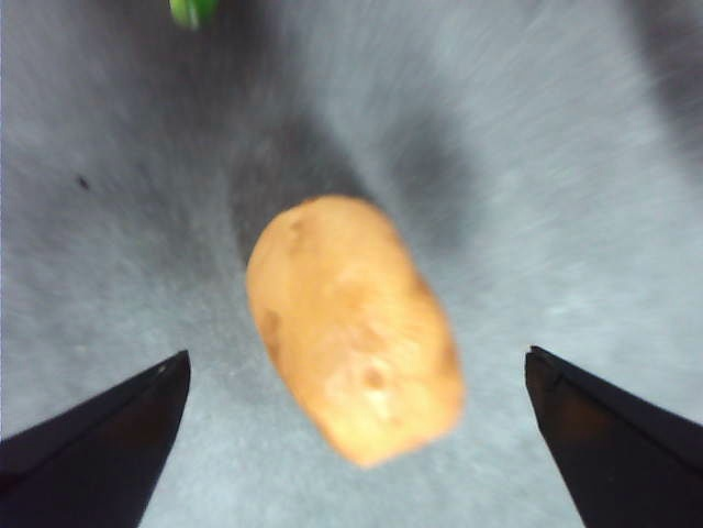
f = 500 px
The forward distance from the fingertips along the gripper's pointing direction to the potato is 1.2 centimeters.
The arm's lateral step to align the jaws with the potato is 0.2 centimeters left.
